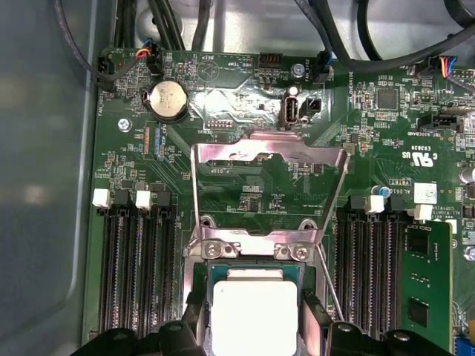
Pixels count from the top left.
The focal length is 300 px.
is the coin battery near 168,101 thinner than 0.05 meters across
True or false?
True.
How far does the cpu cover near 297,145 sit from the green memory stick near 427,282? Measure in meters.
0.091 meters
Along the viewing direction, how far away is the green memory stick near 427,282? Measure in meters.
I'd estimate 0.139 meters.
